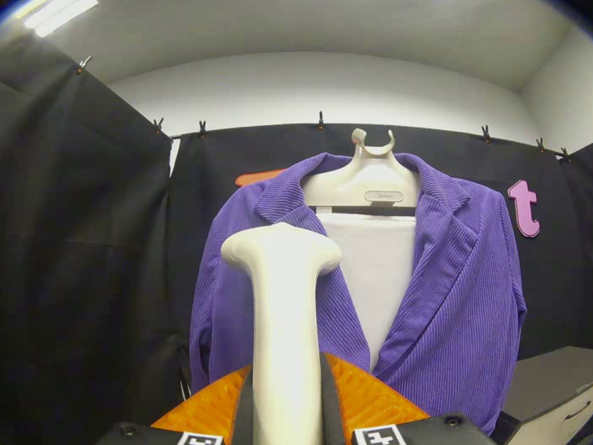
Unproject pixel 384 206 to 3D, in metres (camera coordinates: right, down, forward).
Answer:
(0.114, -0.026, 0.344)

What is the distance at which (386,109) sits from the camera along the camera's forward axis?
1596mm

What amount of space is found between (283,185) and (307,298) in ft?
0.723

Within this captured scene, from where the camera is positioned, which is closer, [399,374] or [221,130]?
[399,374]

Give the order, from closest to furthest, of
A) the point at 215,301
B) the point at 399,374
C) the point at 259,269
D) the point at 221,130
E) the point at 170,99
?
the point at 259,269 → the point at 399,374 → the point at 215,301 → the point at 221,130 → the point at 170,99

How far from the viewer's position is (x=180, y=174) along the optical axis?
1.192 metres

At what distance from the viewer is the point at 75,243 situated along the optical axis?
0.616m

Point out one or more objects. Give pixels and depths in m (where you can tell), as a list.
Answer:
- white board [377,269]: 0.296 m
- cream hanger [363,181]
- garment steamer [283,332]: 0.120 m
- purple corduroy jacket [460,299]: 0.260 m
- drawer handle [571,416]

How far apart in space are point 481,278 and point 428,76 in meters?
2.243

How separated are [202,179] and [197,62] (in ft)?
5.615

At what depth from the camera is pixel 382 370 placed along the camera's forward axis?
23.5cm

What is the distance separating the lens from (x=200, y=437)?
2.08 inches

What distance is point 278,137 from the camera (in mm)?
1209

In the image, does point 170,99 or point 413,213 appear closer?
point 413,213

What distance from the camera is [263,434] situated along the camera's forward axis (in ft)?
0.236

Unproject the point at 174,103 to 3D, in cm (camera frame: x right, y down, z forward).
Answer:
(-88.9, -104.6, 173.2)

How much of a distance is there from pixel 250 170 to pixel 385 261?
94.2cm

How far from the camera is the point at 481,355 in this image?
229mm
